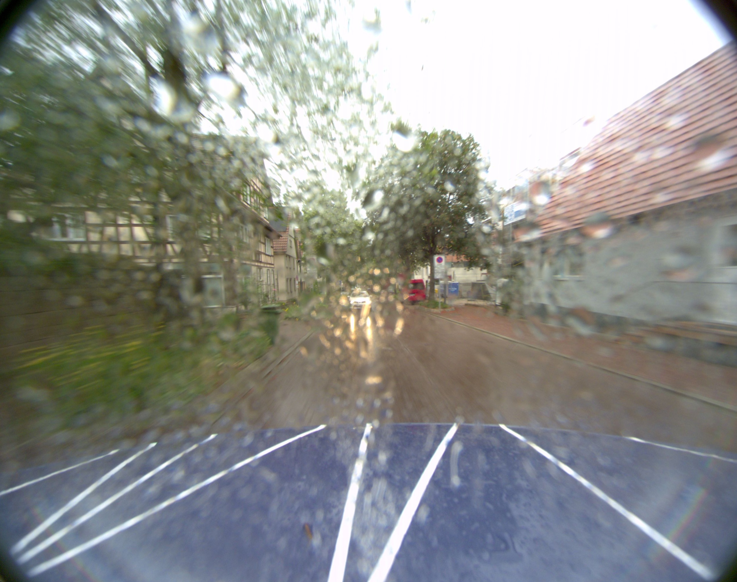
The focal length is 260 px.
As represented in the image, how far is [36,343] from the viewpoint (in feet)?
14.5

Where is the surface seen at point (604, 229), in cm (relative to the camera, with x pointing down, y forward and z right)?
(-169, 680, 615)

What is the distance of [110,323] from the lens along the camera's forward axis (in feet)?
18.4

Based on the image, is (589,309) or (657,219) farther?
(589,309)

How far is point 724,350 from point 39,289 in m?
11.4

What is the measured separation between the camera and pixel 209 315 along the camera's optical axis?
41.7ft

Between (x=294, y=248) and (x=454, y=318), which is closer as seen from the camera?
(x=454, y=318)

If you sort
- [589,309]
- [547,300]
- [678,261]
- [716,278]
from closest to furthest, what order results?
1. [716,278]
2. [678,261]
3. [589,309]
4. [547,300]

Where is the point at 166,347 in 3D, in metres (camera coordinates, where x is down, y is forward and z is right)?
(1.41, 6.83, -5.38)

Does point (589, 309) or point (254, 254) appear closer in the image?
point (589, 309)

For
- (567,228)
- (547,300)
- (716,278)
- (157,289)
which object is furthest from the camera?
(547,300)

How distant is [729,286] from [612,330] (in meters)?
2.37

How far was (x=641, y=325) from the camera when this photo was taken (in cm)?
607

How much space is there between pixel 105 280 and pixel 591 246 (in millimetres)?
12262

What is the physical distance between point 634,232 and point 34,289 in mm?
12319

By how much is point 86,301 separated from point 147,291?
1.42 meters

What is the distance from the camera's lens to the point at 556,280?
29.7ft

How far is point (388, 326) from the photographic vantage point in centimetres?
1140

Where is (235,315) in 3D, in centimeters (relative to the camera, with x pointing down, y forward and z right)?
(109, 1290, -672)

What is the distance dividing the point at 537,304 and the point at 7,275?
13.5m

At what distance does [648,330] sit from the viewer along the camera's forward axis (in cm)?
591

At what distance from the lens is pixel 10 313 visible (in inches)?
162

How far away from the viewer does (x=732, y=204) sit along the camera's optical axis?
4.46m
